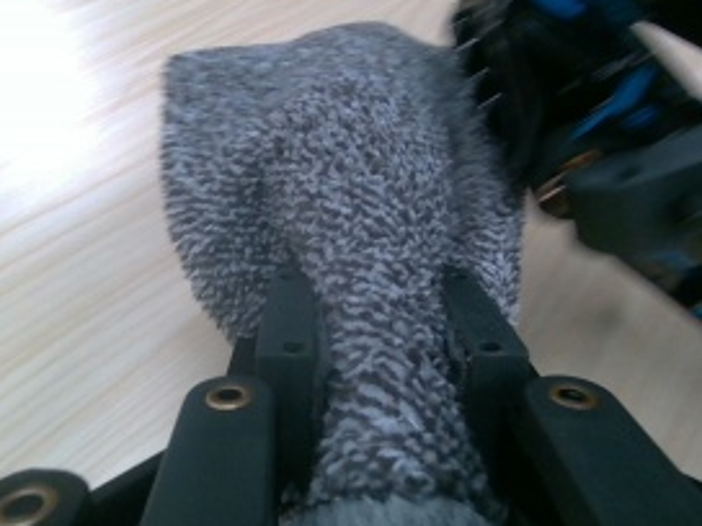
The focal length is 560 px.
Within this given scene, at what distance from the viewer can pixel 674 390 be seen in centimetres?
22.7

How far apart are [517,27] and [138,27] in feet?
0.79

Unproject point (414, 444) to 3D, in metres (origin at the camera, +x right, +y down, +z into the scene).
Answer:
(0.008, 0.024, 0.075)

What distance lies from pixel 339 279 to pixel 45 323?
0.494ft

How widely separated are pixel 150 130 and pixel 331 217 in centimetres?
19.3

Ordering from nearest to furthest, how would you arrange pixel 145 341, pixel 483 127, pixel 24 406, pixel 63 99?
pixel 483 127
pixel 24 406
pixel 145 341
pixel 63 99

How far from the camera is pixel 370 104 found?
10.8 cm

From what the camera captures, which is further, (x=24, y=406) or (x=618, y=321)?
(x=618, y=321)

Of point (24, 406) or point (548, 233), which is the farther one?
point (548, 233)

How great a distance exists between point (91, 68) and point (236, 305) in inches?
8.72

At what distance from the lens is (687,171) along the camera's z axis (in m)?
0.11

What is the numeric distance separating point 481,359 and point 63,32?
11.85 inches

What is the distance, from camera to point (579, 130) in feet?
0.44

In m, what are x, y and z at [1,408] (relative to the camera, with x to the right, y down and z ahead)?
(-0.115, 0.048, 0.174)

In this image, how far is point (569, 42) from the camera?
0.419 ft

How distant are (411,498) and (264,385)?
23mm

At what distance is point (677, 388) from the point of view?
228mm

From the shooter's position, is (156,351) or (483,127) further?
(156,351)

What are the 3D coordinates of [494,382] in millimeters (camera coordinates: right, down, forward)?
(19, 16, 76)

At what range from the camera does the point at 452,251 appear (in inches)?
4.12

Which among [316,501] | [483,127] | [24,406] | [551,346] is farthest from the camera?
[551,346]

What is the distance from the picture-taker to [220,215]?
0.11 meters

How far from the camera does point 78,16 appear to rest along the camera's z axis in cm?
29.4
